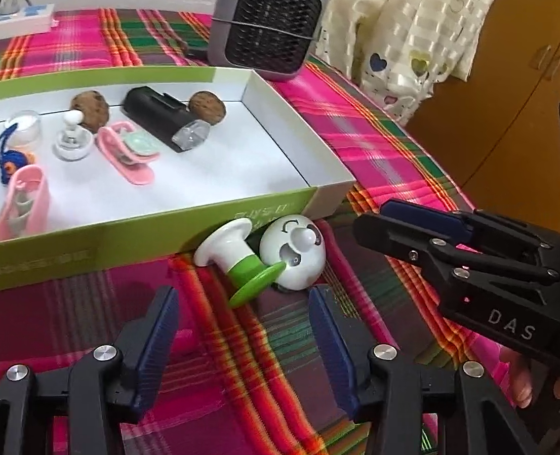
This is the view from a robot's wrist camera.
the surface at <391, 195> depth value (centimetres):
27.3
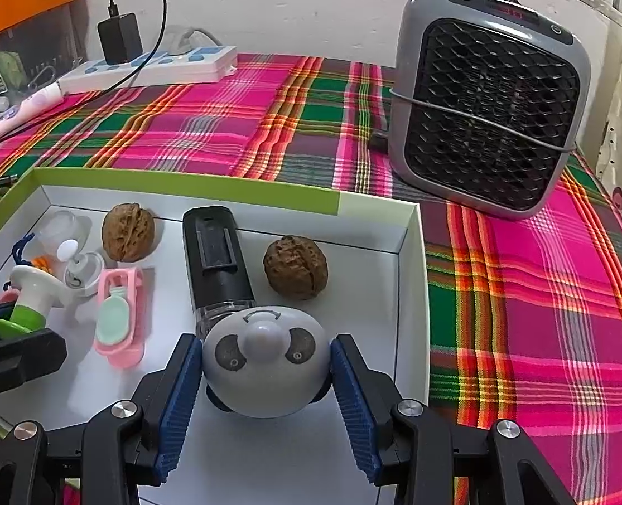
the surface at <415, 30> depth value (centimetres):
14.9
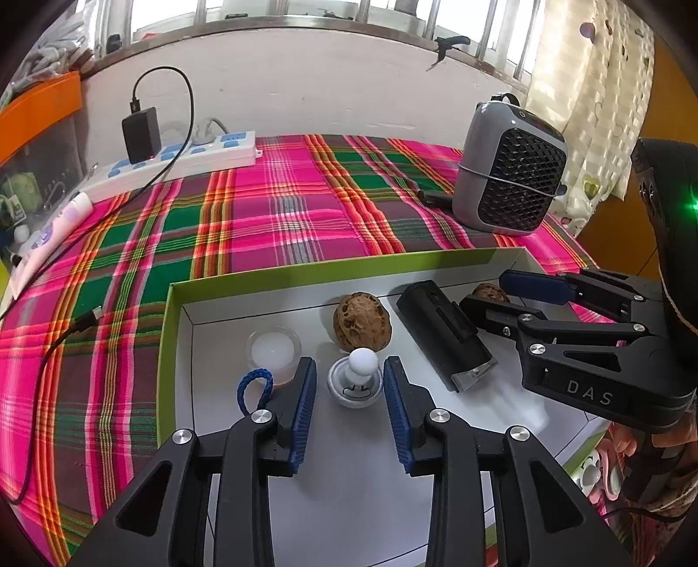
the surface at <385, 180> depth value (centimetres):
28.6
